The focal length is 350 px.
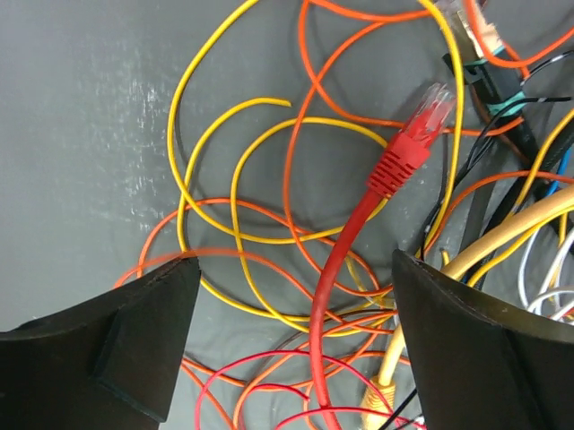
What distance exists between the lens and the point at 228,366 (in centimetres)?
16.9

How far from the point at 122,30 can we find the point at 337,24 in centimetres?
7.5

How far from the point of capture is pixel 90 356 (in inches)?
2.83

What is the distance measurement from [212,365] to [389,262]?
4.05 inches

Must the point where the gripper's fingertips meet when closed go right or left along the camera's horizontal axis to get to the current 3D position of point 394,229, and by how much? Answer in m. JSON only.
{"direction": "right", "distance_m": 0.041}

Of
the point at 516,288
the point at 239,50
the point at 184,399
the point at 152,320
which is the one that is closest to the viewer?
the point at 152,320

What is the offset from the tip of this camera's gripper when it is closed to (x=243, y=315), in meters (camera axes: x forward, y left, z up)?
(0.014, 0.023, -0.028)

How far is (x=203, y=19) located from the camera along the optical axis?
11.9cm

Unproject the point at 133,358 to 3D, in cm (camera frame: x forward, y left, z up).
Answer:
(9.0, 4.1, -3.7)

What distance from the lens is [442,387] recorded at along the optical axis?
0.320 ft

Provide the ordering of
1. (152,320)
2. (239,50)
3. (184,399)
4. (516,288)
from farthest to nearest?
(184,399) → (516,288) → (239,50) → (152,320)

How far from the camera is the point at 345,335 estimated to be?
0.16m

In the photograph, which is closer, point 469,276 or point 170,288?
point 170,288

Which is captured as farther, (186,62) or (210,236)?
(210,236)

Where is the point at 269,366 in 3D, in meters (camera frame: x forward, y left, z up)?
(0.173, 0.011, -0.075)

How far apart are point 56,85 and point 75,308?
0.09 meters

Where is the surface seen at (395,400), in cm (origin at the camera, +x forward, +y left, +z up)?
(17.5, -5.2, -9.3)

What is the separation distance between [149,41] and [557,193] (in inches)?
5.72

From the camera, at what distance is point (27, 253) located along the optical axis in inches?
6.22

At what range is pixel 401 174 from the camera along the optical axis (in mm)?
121

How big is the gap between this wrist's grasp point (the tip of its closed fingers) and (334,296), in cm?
2.5

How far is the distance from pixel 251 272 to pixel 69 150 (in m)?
0.09

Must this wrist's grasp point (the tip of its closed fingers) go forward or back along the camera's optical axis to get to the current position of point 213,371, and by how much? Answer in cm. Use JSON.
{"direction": "forward", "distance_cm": 2.7}

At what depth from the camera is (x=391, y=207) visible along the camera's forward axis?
0.457ft

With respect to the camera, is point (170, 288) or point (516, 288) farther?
point (516, 288)

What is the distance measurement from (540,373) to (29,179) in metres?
0.18

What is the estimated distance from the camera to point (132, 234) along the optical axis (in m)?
0.15
